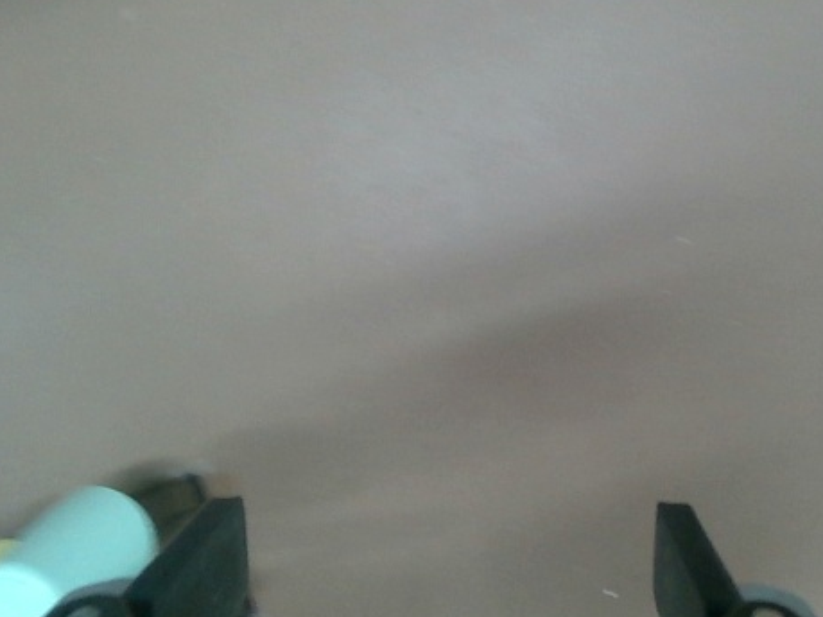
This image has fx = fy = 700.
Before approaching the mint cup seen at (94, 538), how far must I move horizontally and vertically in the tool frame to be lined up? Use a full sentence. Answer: In the tool frame, pointing the fingers straight at the mint cup seen at (94, 538) calls for a shift of 9.7 inches to the left and 5.7 inches down.
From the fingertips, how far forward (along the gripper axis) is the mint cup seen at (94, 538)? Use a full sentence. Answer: The fingertips would draw level with the mint cup seen at (94, 538) after a forward move of 10.2 inches.
